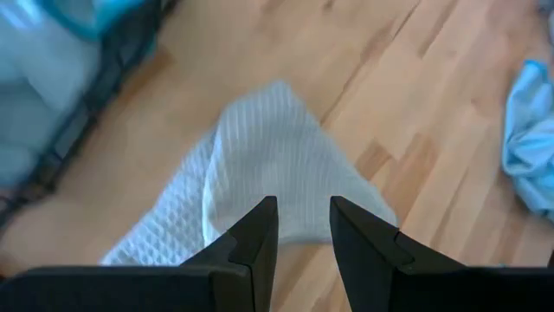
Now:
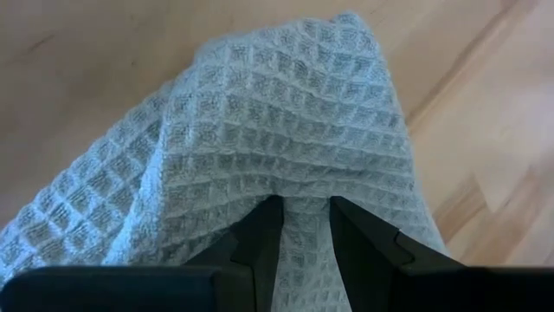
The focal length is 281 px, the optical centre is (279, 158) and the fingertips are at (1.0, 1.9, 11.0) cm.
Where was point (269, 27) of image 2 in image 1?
[248, 95]
